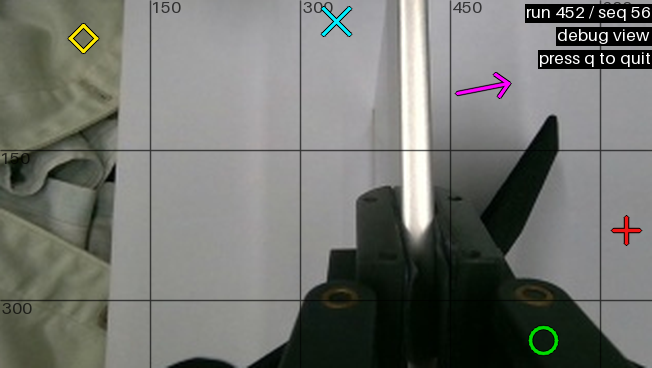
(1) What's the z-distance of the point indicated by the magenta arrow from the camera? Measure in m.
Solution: 0.234
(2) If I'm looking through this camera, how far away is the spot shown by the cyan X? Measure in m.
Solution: 0.254
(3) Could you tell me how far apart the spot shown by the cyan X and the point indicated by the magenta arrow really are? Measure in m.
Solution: 0.101
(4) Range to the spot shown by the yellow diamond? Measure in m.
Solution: 0.354
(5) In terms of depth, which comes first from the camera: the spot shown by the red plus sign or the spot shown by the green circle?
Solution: spot shown by the green circle
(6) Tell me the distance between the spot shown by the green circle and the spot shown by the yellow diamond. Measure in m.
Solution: 0.384
